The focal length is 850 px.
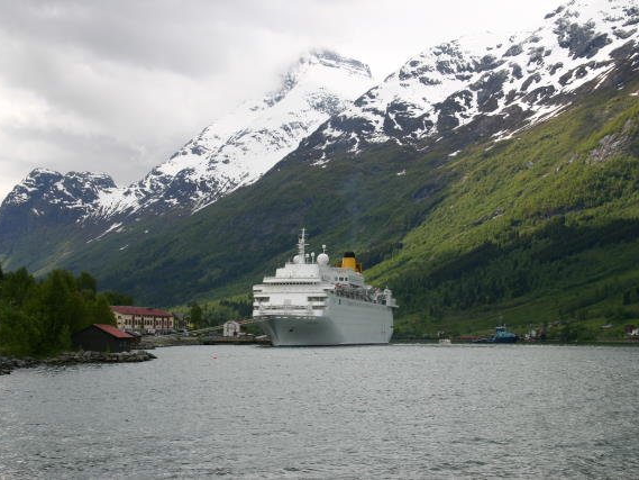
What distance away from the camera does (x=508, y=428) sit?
6450 centimetres

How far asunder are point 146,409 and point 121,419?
6.48 m

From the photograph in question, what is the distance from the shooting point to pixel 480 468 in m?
50.3

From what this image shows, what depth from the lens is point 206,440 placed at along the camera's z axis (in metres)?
58.9

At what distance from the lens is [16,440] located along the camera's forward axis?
57909 mm

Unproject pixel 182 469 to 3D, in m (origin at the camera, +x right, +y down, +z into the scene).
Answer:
(-7.97, 13.34, 49.37)

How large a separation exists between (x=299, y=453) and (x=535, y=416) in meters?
25.9

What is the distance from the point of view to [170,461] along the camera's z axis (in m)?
51.7

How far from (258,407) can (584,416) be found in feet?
93.3

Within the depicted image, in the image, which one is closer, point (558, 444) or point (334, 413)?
point (558, 444)

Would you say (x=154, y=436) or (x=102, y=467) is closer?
(x=102, y=467)

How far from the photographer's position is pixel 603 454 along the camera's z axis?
178 ft

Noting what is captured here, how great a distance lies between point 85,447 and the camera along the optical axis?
182 ft

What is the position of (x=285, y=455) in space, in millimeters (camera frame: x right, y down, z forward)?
(-2132, 13667, 53608)

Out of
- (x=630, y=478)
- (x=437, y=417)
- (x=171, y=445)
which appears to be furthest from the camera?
(x=437, y=417)

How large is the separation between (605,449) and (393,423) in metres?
17.3

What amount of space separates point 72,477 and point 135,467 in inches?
159

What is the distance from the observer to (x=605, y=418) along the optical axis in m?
69.9

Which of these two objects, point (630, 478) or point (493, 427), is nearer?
point (630, 478)

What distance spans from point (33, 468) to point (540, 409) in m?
45.1

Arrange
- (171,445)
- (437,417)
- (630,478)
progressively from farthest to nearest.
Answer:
(437,417)
(171,445)
(630,478)

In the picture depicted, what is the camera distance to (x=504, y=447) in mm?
56752

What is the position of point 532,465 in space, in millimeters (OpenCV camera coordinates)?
(12965, 13723, 51148)
